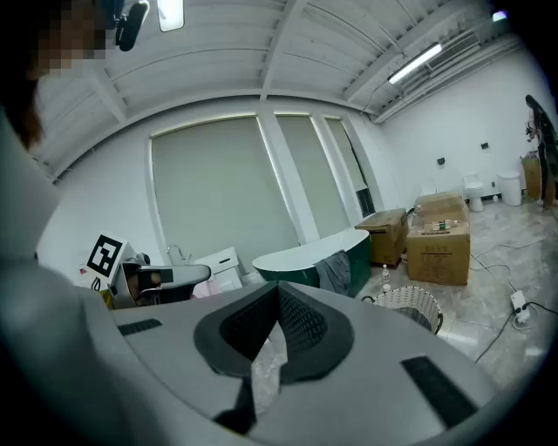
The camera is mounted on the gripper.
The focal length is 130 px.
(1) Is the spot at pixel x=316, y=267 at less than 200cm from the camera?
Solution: Yes
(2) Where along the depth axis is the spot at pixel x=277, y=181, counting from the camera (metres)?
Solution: Approximately 1.679m.
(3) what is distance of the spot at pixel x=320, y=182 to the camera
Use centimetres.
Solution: 187.8cm, roughly.
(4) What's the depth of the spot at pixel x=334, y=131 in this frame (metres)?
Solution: Roughly 2.149m from the viewpoint.
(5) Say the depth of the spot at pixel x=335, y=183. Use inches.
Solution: It's roughly 77.6in from the lens.
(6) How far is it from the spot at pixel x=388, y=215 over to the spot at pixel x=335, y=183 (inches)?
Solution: Roughly 36.4in in a straight line.
